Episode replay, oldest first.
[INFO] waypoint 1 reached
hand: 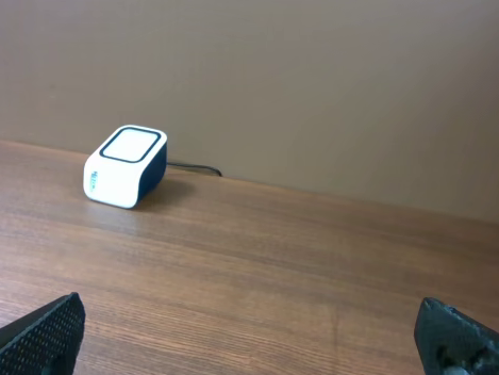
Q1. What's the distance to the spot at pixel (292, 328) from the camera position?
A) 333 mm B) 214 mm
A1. A

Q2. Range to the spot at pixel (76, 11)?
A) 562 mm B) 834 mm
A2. A

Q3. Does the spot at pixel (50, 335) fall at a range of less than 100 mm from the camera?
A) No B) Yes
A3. B

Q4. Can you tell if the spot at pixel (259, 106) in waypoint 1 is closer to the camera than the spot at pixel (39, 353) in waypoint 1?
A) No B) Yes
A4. A

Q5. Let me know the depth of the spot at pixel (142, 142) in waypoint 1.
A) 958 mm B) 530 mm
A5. B

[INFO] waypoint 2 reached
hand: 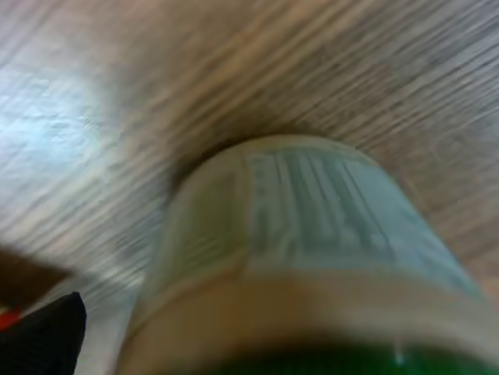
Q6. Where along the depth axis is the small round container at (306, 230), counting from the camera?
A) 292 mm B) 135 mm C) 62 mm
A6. C

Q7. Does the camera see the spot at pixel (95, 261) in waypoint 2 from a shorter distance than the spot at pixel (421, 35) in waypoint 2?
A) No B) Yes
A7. A

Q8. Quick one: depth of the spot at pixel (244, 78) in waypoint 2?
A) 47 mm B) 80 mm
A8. B

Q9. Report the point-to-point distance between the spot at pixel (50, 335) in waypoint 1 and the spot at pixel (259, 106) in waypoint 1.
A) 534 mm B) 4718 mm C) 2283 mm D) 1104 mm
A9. A

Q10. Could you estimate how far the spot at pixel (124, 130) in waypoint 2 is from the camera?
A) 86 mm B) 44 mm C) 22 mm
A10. A

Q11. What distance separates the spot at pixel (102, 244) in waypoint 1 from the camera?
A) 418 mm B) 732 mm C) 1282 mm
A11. A

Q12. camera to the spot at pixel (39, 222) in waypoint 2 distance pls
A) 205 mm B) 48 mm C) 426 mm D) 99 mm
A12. D

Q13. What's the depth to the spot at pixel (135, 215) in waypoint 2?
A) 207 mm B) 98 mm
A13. B

